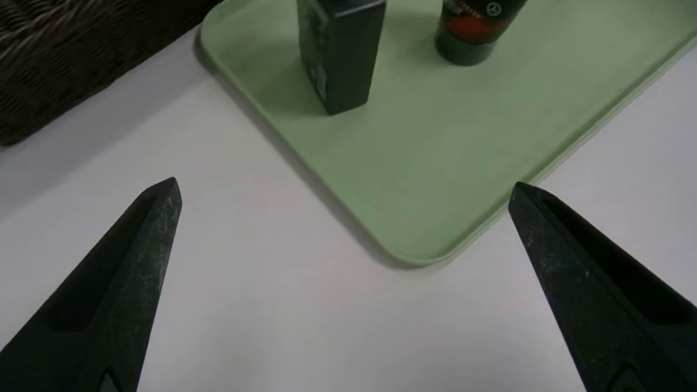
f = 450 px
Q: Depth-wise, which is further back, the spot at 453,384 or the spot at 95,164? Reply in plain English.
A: The spot at 95,164.
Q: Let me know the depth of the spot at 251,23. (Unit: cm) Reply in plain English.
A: 36.7 centimeters.
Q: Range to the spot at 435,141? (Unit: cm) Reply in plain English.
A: Roughly 33.2 centimeters from the viewpoint.
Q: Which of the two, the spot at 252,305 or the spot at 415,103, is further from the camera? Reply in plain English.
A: The spot at 415,103 is more distant.
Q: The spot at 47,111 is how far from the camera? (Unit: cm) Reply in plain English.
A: It's roughly 31.5 centimeters from the lens.
